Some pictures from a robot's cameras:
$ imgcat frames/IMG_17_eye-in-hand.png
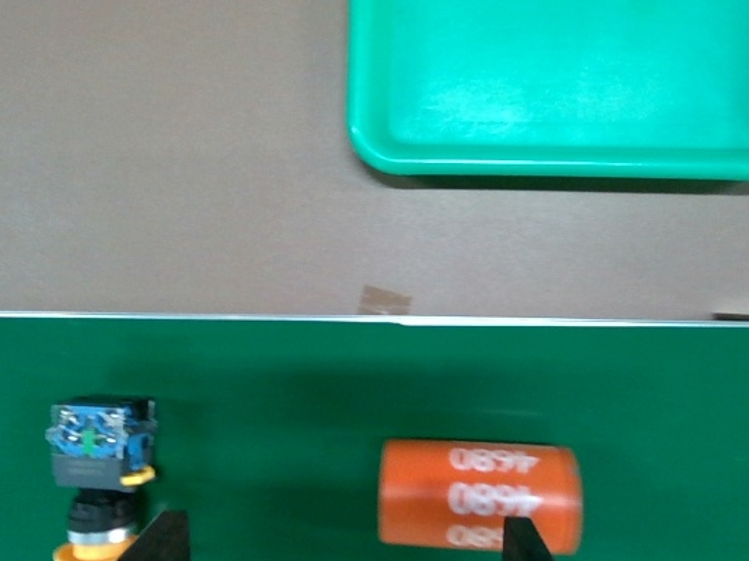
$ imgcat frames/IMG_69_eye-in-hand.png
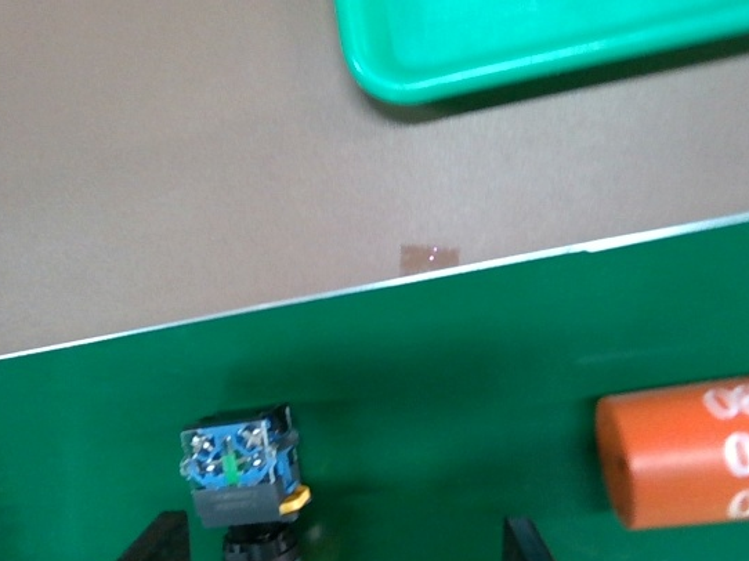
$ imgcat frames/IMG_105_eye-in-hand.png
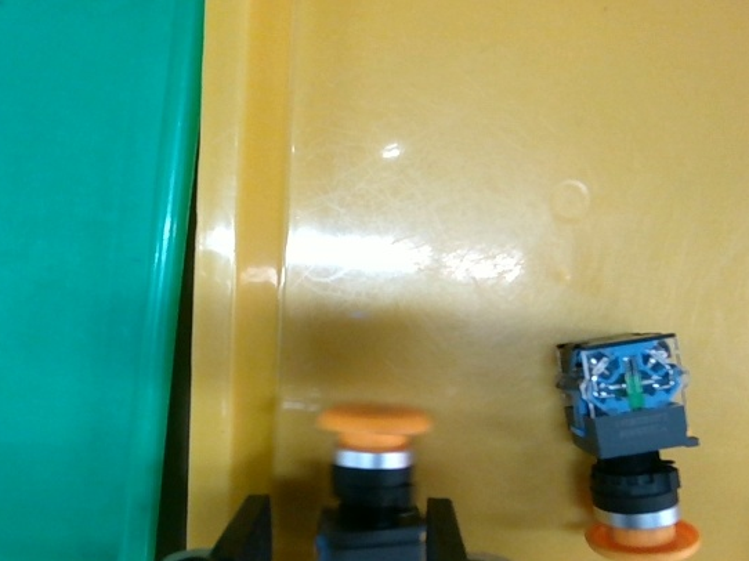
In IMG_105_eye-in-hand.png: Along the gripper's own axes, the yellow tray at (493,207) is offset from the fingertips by 0.05m to the right, 0.10m up and 0.05m forward.
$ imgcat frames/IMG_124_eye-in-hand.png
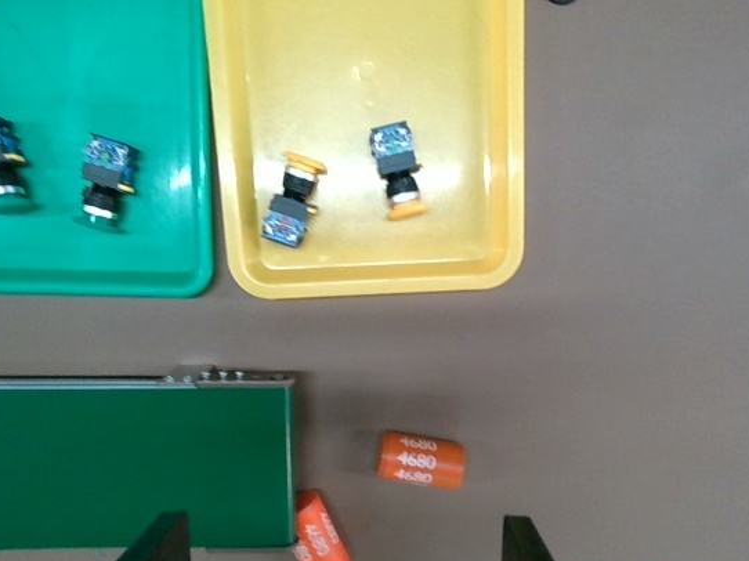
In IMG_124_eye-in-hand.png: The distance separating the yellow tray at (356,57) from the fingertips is 0.43m.
